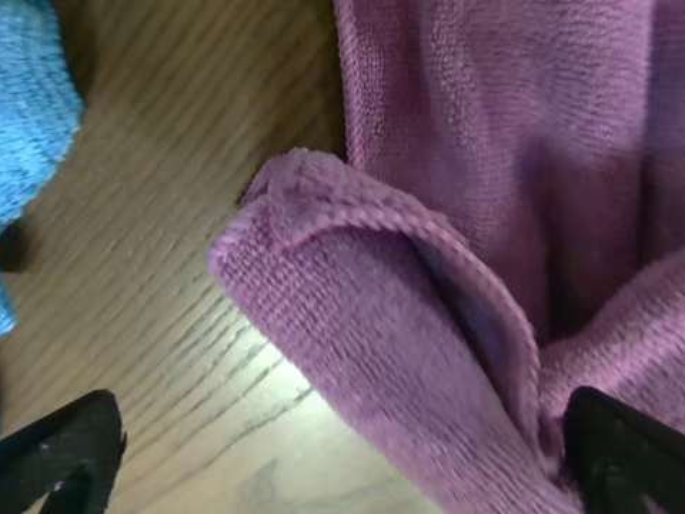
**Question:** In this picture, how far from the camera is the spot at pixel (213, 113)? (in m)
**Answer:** Approximately 0.133 m.

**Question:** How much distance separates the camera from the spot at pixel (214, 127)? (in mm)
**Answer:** The spot at pixel (214, 127) sits about 134 mm away.

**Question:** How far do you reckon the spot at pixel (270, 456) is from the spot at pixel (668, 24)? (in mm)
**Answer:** Roughly 190 mm in a straight line.

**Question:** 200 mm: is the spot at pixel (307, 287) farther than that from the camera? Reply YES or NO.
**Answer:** NO.

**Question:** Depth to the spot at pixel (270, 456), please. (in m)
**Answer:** 0.188 m or so.

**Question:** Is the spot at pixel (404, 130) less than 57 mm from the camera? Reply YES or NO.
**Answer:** NO.

